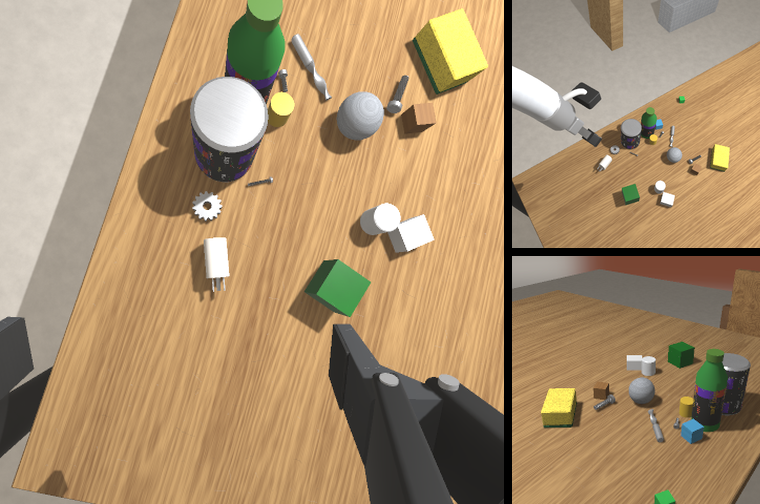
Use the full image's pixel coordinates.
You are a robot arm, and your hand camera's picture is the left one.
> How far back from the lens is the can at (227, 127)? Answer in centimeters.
30.5 centimeters.
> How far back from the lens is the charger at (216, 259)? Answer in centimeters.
36.8 centimeters.
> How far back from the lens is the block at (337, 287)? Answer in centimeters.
37.4 centimeters.
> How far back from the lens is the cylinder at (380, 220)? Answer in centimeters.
39.6 centimeters.
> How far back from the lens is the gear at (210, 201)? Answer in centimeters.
39.8 centimeters.
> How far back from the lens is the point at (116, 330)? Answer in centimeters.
38.4 centimeters.
